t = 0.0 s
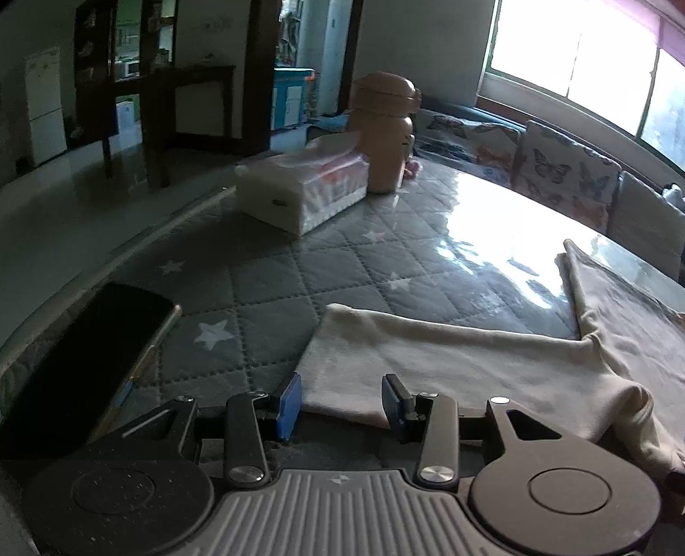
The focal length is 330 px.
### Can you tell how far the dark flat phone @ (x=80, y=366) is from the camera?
That's 15.4 centimetres.

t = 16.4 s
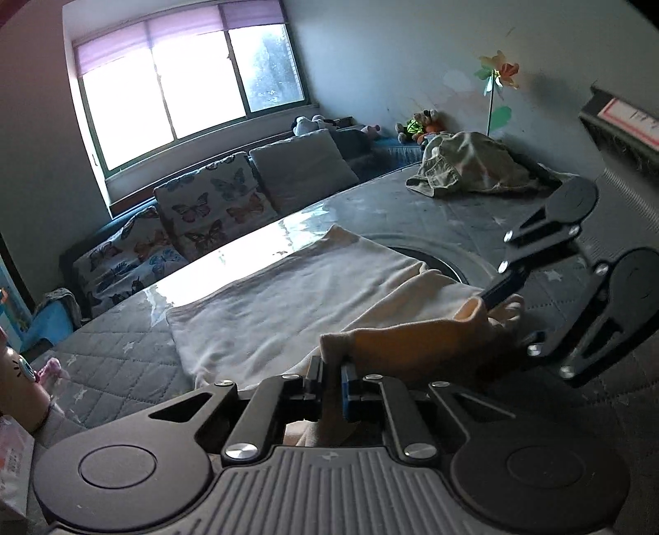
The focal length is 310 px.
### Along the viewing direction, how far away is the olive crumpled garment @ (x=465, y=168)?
The depth is 52.1 centimetres.

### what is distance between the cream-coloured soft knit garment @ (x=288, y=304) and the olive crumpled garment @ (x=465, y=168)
They're about 43.4 centimetres apart.

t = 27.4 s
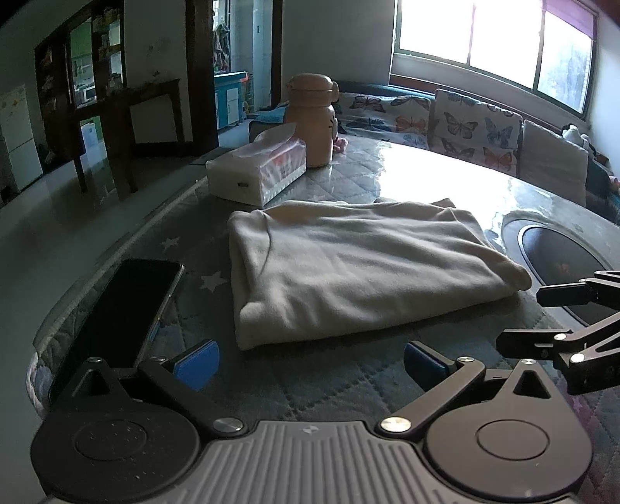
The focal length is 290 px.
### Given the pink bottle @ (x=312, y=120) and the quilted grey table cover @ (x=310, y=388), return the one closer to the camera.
The quilted grey table cover, I think.

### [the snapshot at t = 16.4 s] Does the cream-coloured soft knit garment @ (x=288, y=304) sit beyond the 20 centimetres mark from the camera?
yes

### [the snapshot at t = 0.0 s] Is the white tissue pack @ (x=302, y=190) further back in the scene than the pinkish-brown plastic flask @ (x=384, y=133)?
no

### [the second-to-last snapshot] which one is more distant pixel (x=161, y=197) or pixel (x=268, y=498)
Pixel (x=161, y=197) is further away.

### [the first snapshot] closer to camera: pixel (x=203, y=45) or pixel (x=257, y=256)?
The nearer one is pixel (x=257, y=256).

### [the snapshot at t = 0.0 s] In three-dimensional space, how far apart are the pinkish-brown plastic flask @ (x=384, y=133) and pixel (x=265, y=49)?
Just about 237.6 centimetres.

